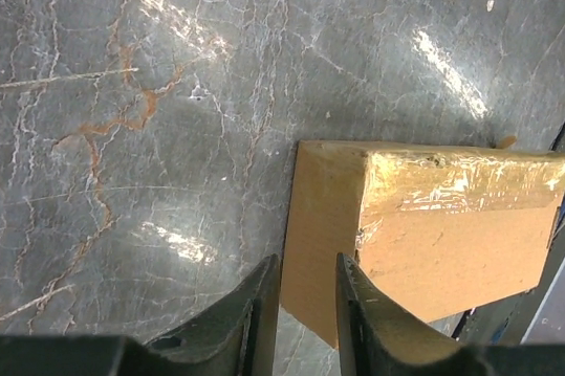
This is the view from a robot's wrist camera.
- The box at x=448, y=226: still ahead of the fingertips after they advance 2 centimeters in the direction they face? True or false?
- True.
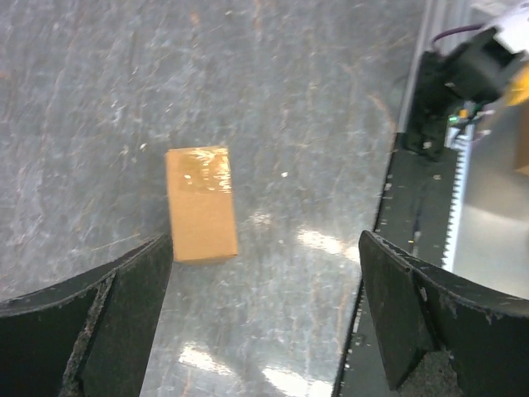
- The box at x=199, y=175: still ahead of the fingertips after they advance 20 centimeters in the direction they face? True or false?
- False.
